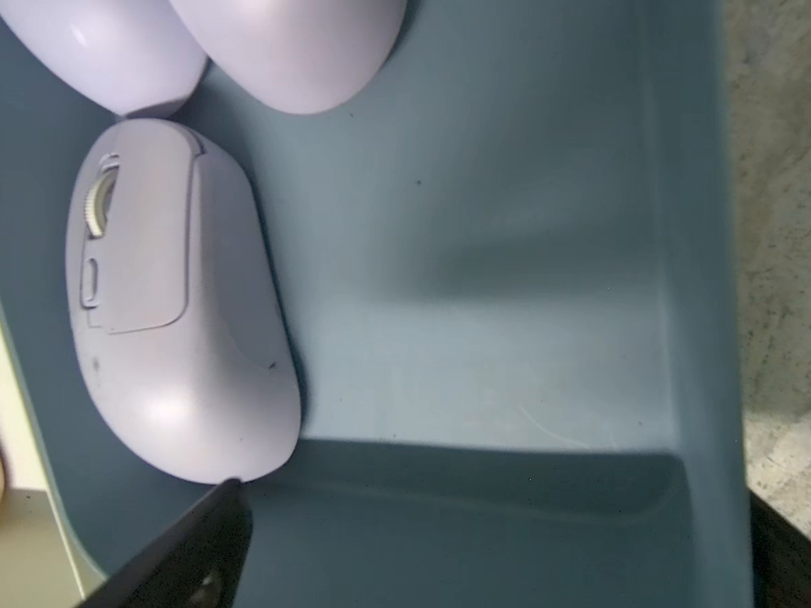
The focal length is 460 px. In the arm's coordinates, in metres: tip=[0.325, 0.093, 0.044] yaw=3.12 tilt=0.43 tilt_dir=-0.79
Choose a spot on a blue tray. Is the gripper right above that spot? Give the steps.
Blue tray: at (505, 506)
Where the gripper would land: (516, 412)
Offset right in the picture ≈ -0.002 m
Offset up in the picture ≈ -0.027 m
Picture right, in the arm's axes = (cos(yaw), sin(yaw)) = (cos(3.12), sin(3.12)) = (-1.000, 0.022)
Picture up, in the arm's axes = (-sin(yaw), cos(yaw)) = (-0.022, -1.000)
Move = offset right · picture right + offset up · picture up = -0.002 · (-1.000, 0.022) + (-0.027) · (-0.022, -1.000) = (0.003, 0.027) m
Goal = tip + move = (0.325, 0.093) + (0.003, 0.027) = (0.328, 0.120) m
Length of the move = √(0.003² + 0.027²) = 0.027 m
Lined up (within 0.02 m)? 0.027 ≥ 0.02, so no
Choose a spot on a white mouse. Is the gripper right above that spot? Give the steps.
White mouse: at (182, 347)
Where the gripper would land: (516, 412)
Offset right in the picture ≈ -0.086 m
Offset up in the picture ≈ 0.019 m
Picture right, in the arm's axes = (cos(yaw), sin(yaw)) = (cos(3.12), sin(3.12)) = (-1.000, 0.022)
Picture up, in the arm's axes = (-sin(yaw), cos(yaw)) = (-0.022, -1.000)
Move = offset right · picture right + offset up · picture up = -0.086 · (-1.000, 0.022) + 0.019 · (-0.022, -1.000) = (0.086, -0.021) m
Goal = tip + move = (0.325, 0.093) + (0.086, -0.021) = (0.411, 0.072) m
Length of the move = √(0.086² + (-0.021)²) = 0.089 m
Lined up (within 0.02 m)? 0.089 ≥ 0.02, so no
